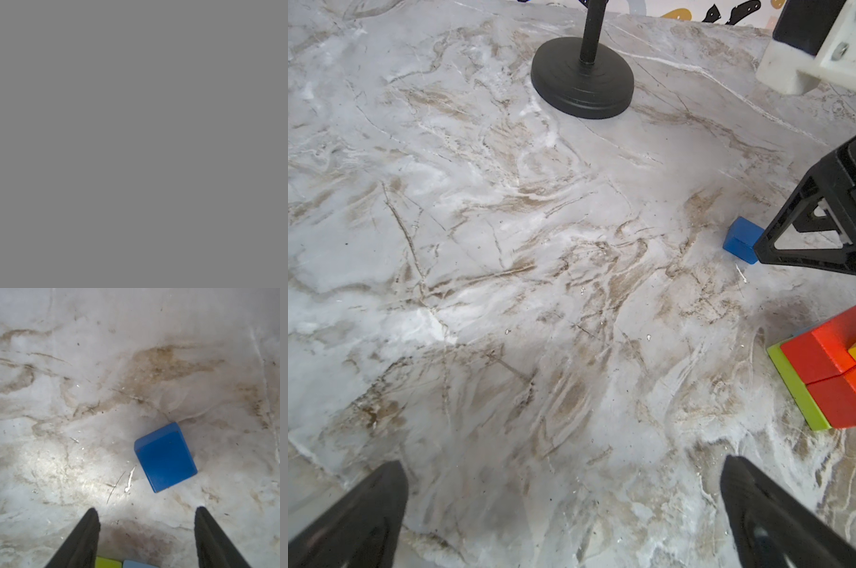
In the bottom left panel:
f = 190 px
1. How wide should I open the fingers to get around the dark blue cube @ x=165, y=456, in inches? Digits only.
1.2
2. Could you estimate how far the dark blue cube @ x=165, y=456 is from the camera, in inches? Digits only.
4.5
